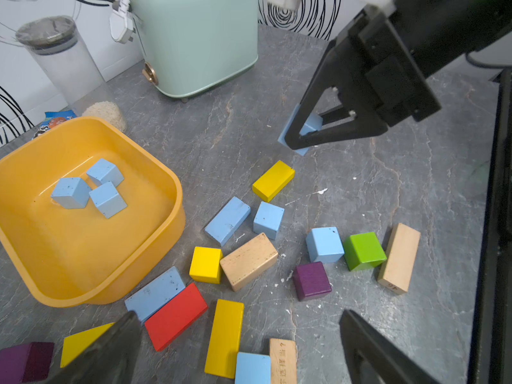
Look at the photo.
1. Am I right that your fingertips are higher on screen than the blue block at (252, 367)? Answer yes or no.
Yes.
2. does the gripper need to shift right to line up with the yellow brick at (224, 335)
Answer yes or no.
no
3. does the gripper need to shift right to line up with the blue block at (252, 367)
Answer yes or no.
yes
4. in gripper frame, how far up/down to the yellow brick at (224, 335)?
The gripper should go 123 millimeters down.
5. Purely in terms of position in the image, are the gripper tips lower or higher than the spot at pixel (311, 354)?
The gripper tips are higher in the image.
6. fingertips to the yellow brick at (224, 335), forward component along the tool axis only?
Around 67 millimeters forward.
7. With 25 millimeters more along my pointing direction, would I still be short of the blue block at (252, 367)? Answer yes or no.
yes
